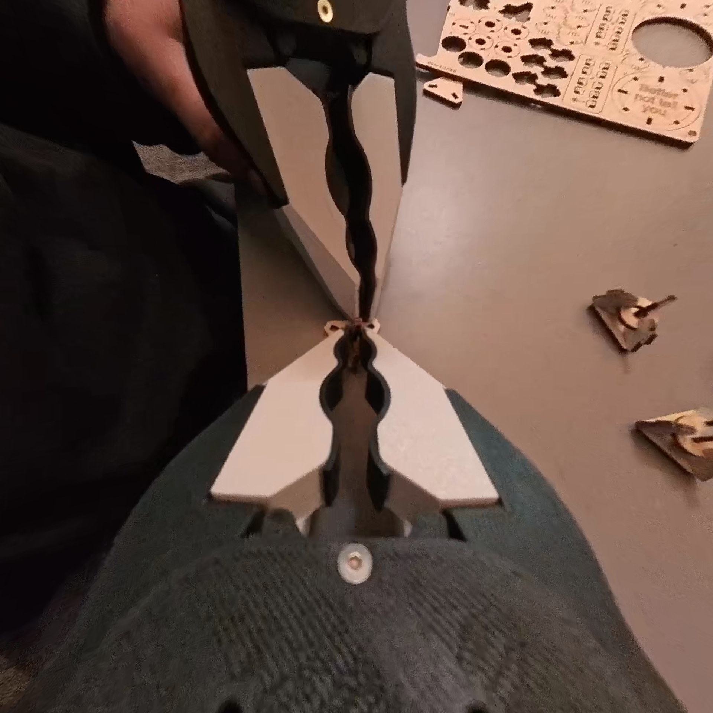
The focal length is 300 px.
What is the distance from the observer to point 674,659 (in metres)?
0.117

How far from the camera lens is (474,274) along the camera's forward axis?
0.553ft

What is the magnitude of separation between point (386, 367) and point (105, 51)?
21.7cm

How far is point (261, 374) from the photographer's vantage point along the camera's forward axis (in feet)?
0.514

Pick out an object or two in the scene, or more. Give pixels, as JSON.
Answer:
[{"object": "flat wooden plate", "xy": [332, 328]}]

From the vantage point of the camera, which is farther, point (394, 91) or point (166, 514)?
point (394, 91)

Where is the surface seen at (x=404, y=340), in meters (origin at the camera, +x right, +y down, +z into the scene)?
(0.026, -0.008, 0.159)

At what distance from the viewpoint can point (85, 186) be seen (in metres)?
0.177

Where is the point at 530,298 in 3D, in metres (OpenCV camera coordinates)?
(0.095, -0.031, 0.163)

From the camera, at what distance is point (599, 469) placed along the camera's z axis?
0.451 ft

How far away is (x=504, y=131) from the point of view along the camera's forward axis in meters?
0.197

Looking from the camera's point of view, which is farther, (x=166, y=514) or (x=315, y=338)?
(x=315, y=338)

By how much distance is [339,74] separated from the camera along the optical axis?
12.4 centimetres

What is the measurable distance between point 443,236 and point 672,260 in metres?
0.125

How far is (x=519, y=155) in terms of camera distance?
19.1cm

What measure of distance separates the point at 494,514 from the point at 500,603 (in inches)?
0.70

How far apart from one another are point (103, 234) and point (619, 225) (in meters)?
0.299

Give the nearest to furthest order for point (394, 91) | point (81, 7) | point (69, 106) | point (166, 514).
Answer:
point (166, 514) < point (394, 91) < point (81, 7) < point (69, 106)
